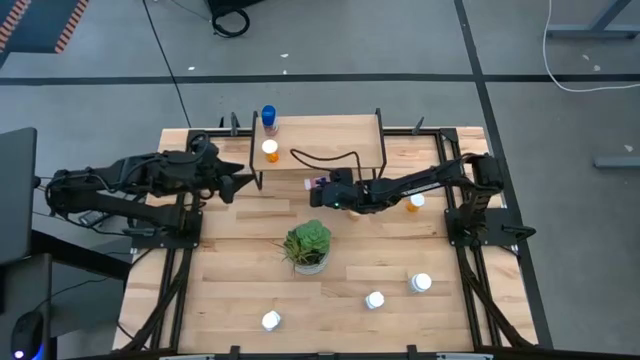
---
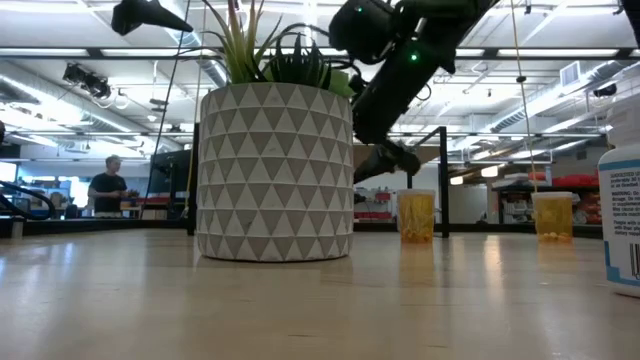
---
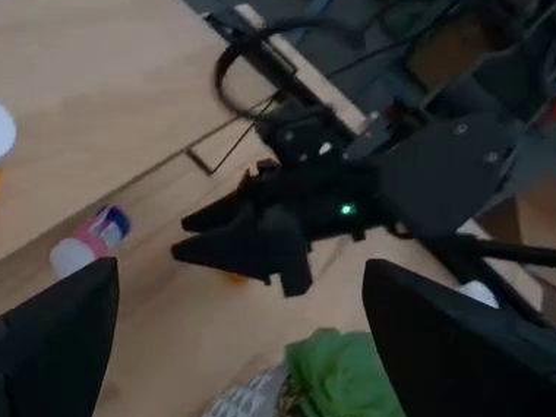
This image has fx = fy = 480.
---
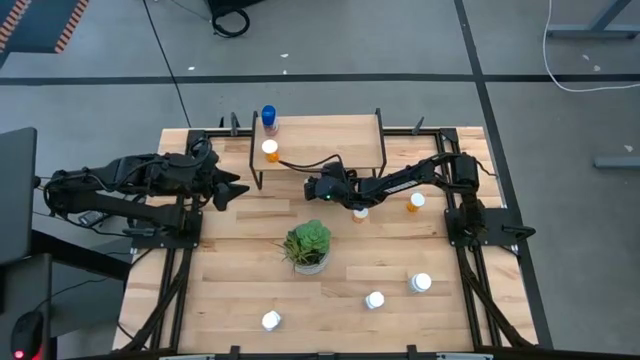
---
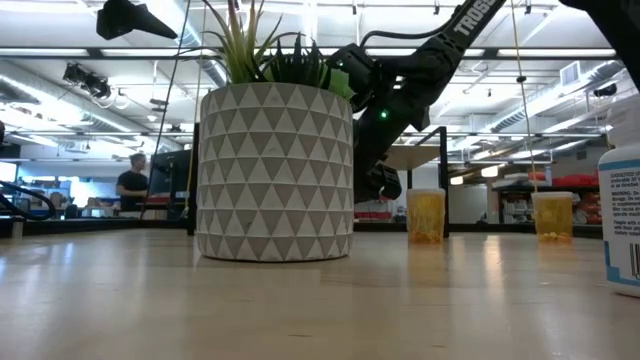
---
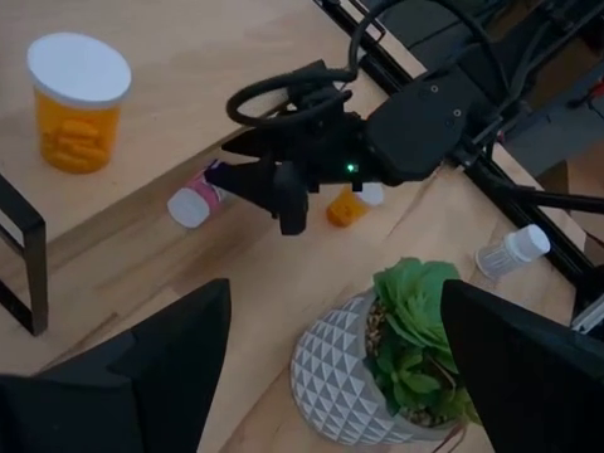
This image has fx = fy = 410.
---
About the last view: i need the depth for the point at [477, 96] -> The point at [477, 96] sits about 352 millimetres away.
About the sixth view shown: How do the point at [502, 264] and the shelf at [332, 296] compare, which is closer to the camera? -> The closer one is the shelf at [332, 296].
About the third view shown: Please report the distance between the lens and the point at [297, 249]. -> Estimated at 315 millimetres.
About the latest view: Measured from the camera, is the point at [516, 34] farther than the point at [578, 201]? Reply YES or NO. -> NO
